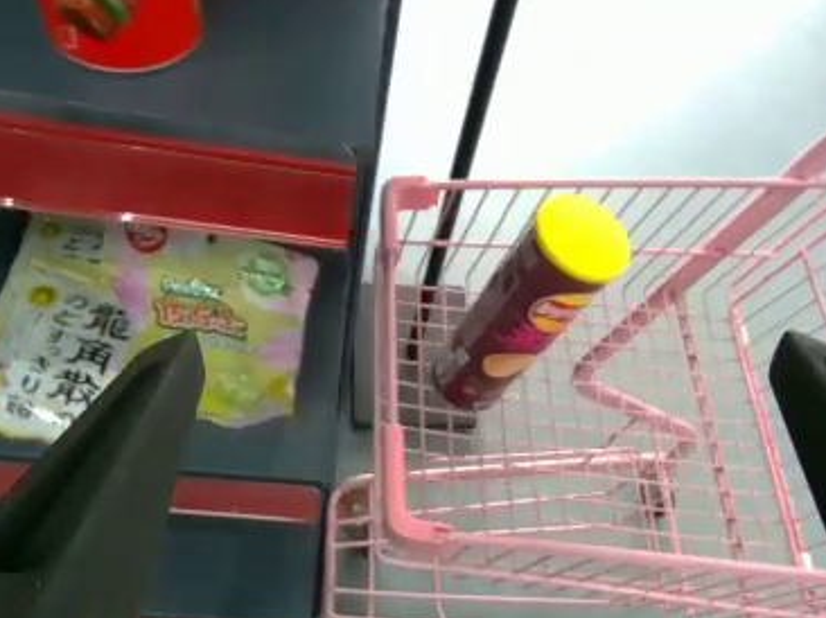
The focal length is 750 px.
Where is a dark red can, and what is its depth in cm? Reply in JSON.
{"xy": [567, 260], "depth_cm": 48.3}
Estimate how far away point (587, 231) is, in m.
0.50
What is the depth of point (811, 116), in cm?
207.8
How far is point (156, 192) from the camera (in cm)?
32.4
